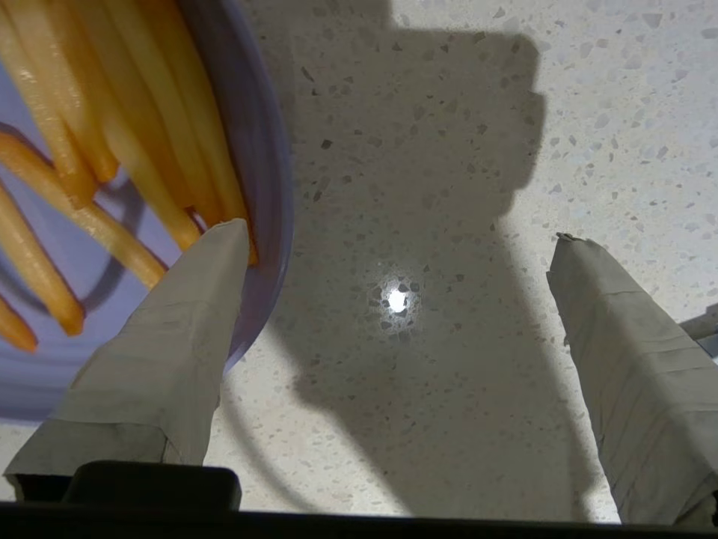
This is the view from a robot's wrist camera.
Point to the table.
(474, 149)

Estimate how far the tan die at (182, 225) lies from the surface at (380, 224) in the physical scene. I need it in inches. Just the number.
Not in view

